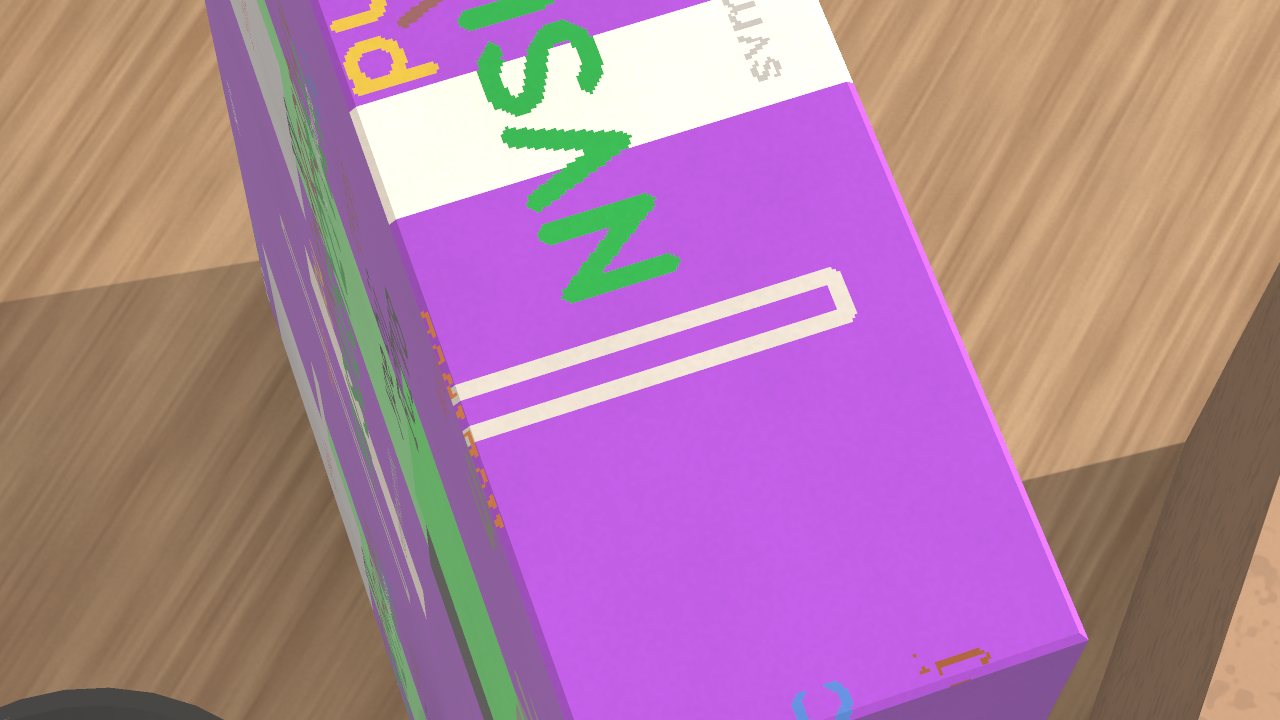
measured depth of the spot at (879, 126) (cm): 67.3
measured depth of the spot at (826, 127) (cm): 33.1
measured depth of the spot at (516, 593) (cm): 31.4
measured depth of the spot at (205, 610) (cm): 62.8
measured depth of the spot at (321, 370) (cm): 53.9
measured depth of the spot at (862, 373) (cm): 32.0
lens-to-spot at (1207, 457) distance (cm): 56.2
